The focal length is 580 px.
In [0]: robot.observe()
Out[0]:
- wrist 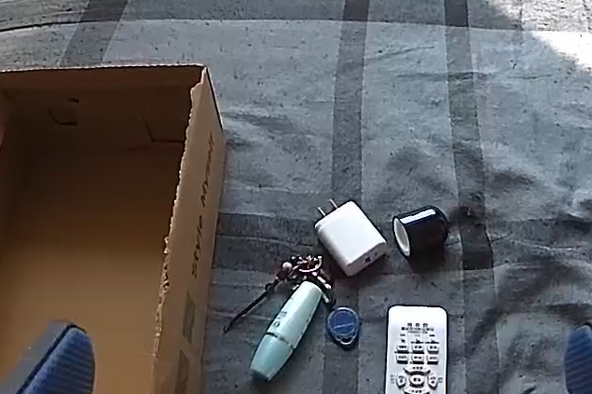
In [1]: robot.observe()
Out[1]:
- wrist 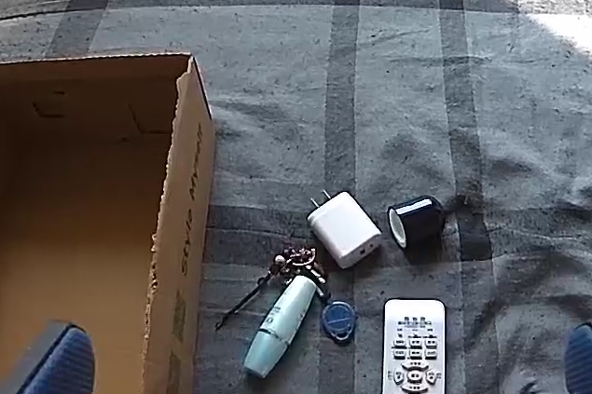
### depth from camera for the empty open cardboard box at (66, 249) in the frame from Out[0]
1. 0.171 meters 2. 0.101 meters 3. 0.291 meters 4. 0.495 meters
4. 0.495 meters

